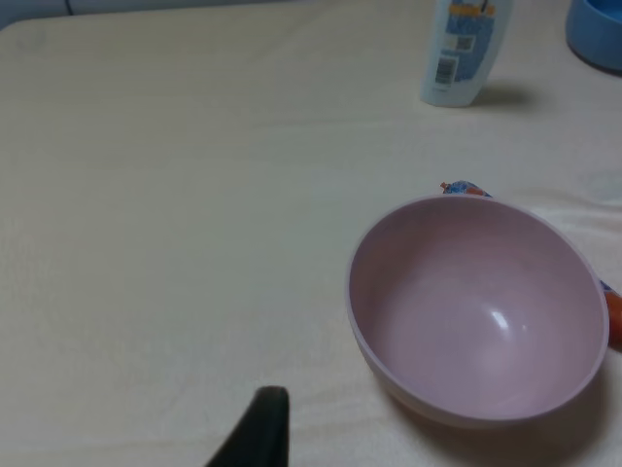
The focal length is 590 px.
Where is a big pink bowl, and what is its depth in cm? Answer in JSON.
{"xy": [478, 309], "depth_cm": 39.7}
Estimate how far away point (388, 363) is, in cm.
36.6
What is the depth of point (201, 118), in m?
0.533
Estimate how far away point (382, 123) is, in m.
0.530
